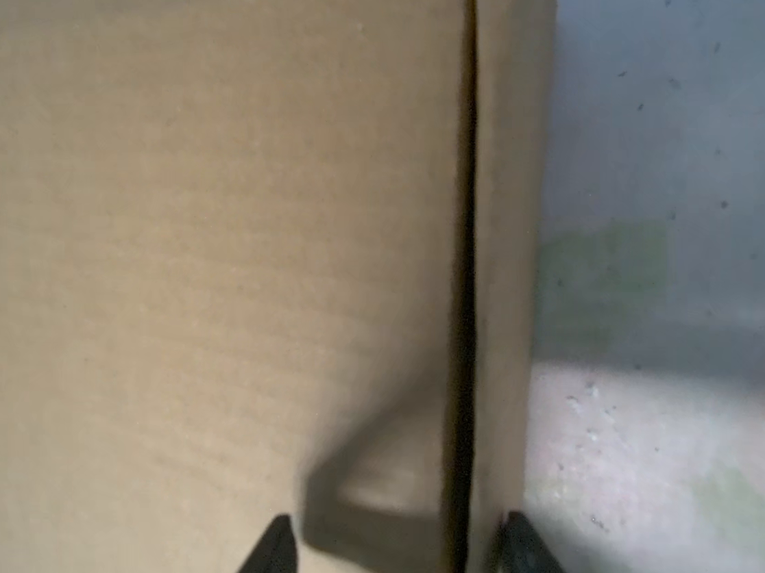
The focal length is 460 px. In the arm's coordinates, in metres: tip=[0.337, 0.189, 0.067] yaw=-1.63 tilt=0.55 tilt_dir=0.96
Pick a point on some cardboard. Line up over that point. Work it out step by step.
Cardboard: pixel (172, 172)
Spot straight below the gripper: (386, 538)
Offset right in the image ≈ -0.048 m
Offset up in the image ≈ 0.068 m
Image right, in the arm's axes = (cos(yaw), sin(yaw)) = (cos(-1.63), sin(-1.63)) = (-0.059, -0.998)
Image up, in the arm's axes = (-sin(yaw), cos(yaw)) = (0.998, -0.059)
Move = offset right * image right + offset up * image up = -0.048 * (-0.059, -0.998) + 0.068 * (0.998, -0.059) = (0.071, 0.044) m
Goal = tip + move = (0.337, 0.189) + (0.071, 0.044) = (0.408, 0.233) m
Distance to move = sqrt(0.071^2 + 0.044^2) = 0.084 m
Lined up before the move (within 0.02 m)? 0.084 >= 0.02, so no
